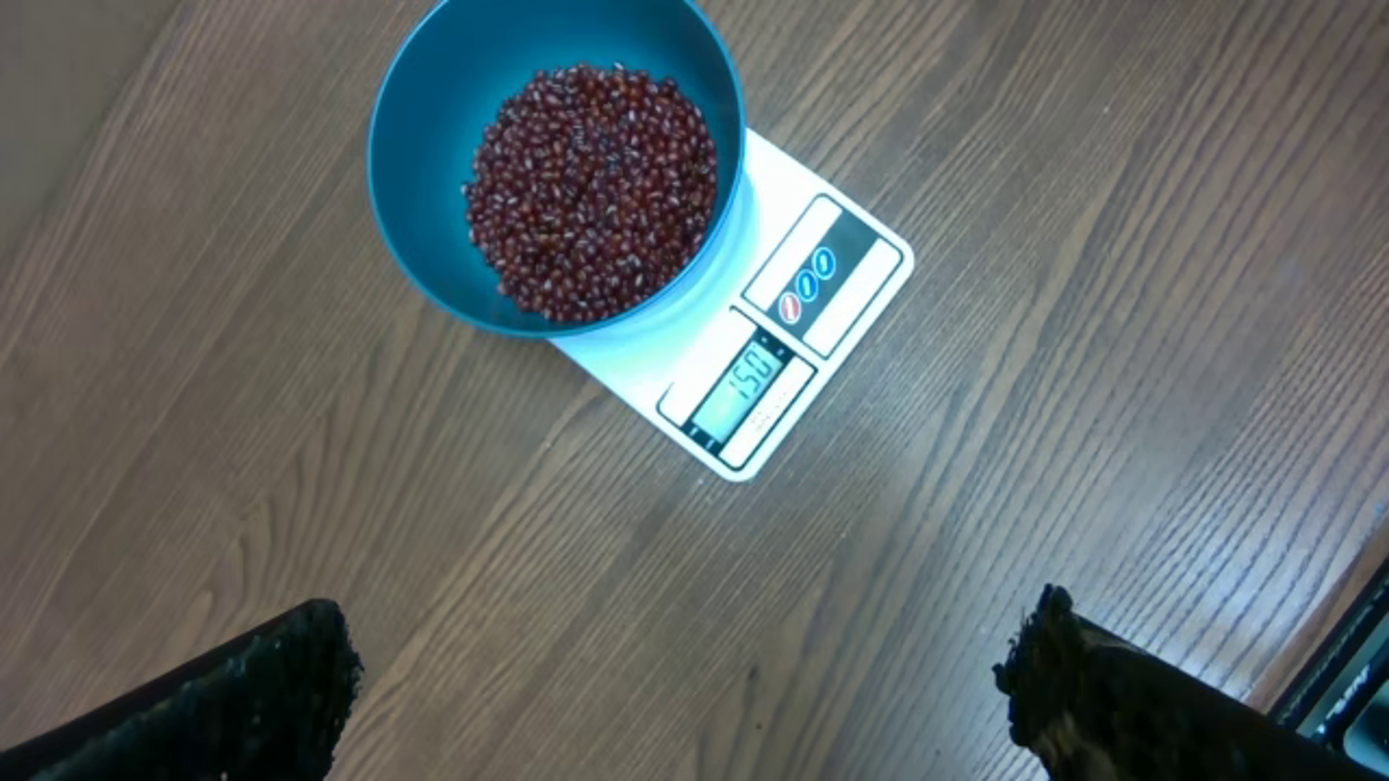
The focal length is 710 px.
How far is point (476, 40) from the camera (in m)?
0.33
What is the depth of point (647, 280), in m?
0.33
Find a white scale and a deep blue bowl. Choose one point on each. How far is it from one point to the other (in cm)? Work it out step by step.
White scale: at (721, 361), depth ≈ 36.5 cm
Deep blue bowl: at (480, 44), depth ≈ 33.3 cm
Difference in the image plane ≈ 18.9 cm
Depth difference = 36.5 − 33.3 = 3.2 cm
Total distance = √(difference in the image plane² + depth difference²) = √(18.9² + 3.2²) = 19.2 cm
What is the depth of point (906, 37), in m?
0.38
